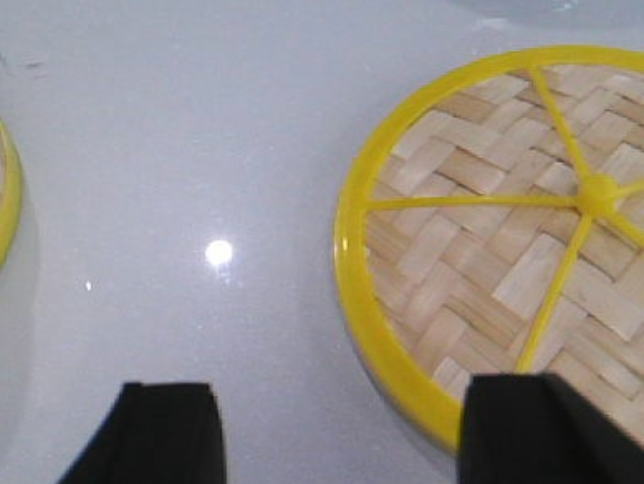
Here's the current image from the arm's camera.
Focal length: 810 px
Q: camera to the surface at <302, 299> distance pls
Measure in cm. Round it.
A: 38 cm
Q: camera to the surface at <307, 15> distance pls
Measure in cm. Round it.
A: 47 cm
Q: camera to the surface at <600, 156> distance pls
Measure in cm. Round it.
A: 35 cm
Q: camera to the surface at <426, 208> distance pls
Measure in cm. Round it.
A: 36 cm
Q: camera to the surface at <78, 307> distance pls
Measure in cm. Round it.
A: 38 cm
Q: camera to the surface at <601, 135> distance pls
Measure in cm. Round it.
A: 36 cm
